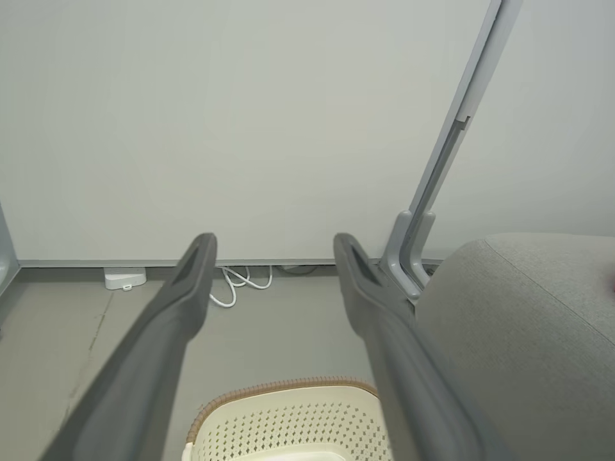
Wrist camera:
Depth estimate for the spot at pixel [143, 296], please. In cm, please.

72 cm

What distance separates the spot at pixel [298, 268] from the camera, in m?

0.93 m

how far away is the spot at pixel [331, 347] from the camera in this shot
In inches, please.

28 in

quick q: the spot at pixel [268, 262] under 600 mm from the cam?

nope

